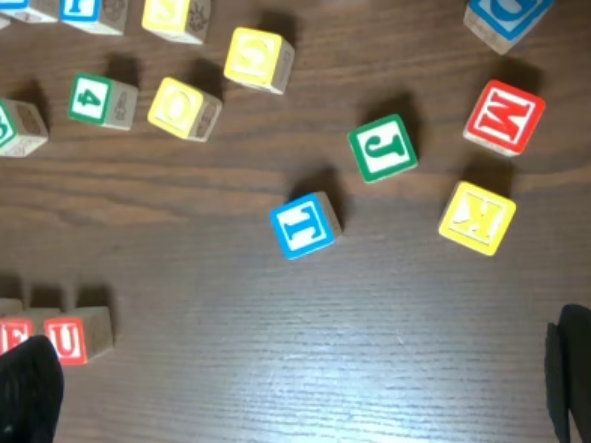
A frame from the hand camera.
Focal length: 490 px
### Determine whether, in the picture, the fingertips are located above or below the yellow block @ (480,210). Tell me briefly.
The fingertips appear below the yellow block @ (480,210) in the picture.

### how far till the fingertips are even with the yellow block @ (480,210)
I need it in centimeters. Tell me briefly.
15.1 cm or so.

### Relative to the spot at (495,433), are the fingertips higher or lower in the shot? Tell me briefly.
The fingertips are higher in the shot.

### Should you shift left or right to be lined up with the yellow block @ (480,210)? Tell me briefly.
The answer is right.

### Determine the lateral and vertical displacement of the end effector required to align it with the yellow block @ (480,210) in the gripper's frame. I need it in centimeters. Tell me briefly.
Move 9.7 cm right and 4.6 cm down.

